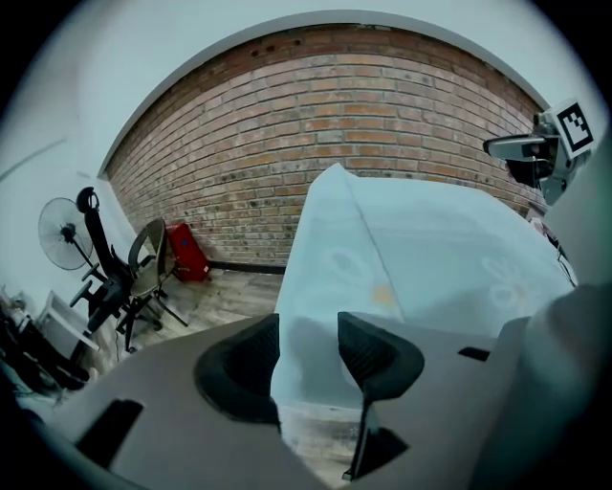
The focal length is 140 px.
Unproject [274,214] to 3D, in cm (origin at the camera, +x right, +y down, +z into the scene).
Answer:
(-18.8, -16.9, 82.7)

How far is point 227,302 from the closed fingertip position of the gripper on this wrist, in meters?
1.130

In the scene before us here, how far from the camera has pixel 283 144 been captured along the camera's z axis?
0.584 m

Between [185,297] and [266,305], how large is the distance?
32.01 inches

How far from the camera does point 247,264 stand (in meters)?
1.150

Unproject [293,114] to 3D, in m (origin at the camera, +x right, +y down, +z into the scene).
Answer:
(-0.059, -0.558, 0.498)

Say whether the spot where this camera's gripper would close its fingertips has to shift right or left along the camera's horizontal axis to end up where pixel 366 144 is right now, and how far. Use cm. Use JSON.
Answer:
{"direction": "right", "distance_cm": 25.4}

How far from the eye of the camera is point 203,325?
2.704ft

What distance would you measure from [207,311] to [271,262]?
0.636 metres

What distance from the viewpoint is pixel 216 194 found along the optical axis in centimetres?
79.1

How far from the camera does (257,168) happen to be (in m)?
0.669

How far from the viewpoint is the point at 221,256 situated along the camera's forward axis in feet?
3.827

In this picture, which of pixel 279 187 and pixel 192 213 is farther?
pixel 192 213

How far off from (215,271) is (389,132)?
1622 millimetres

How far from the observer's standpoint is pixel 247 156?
2.080 ft

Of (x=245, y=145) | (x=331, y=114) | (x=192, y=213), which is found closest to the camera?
(x=331, y=114)

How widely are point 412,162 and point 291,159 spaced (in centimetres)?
57.4

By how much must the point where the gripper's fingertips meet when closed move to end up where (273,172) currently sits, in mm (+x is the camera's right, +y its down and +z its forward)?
(-173, -410, 563)

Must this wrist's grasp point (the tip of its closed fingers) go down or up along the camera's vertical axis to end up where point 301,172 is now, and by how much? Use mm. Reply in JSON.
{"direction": "up", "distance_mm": 397}

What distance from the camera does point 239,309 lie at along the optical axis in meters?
0.924

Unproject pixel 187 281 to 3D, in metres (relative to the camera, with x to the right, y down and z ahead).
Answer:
(-1.166, 0.377, 1.155)

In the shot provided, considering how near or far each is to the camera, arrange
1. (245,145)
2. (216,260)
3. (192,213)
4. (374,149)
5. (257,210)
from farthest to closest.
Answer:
(216,260) → (192,213) → (257,210) → (245,145) → (374,149)

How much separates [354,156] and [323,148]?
0.142 metres

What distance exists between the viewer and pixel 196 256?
3.676 feet

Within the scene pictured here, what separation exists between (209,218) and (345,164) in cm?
94.8

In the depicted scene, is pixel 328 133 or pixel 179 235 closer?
pixel 328 133

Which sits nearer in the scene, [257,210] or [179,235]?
[257,210]
